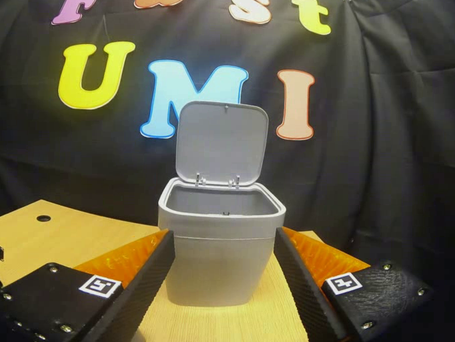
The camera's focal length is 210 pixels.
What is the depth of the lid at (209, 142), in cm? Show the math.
Physical size ~ 19.1 cm
Edge pixels: (177, 140), (264, 147)
Size in the image = sqrt((264 - 177)**2 + (147 - 140)**2) = 87 px
Distance = focal length * physical size / size in the image = 210 * 19.1 / 87 = 46.1 cm
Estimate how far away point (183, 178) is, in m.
0.447
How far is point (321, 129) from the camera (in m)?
0.787
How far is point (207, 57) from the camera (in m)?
0.707
